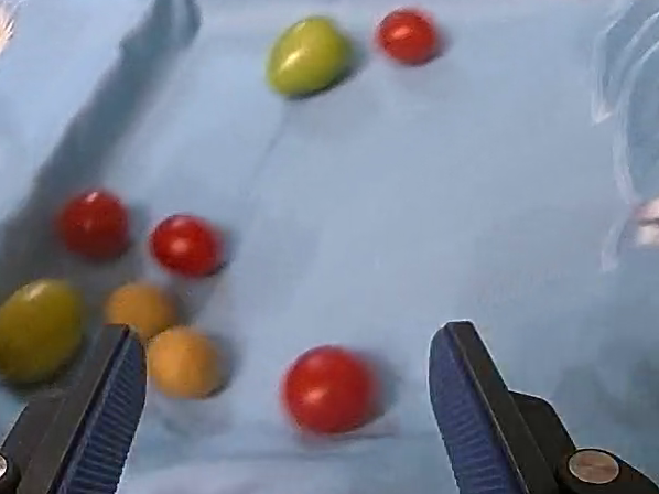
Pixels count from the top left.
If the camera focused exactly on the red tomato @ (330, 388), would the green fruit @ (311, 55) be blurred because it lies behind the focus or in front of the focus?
Behind the focus.
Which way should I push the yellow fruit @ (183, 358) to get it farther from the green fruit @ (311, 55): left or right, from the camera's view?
Left.
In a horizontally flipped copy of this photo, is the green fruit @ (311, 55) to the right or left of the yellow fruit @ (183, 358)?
Left.
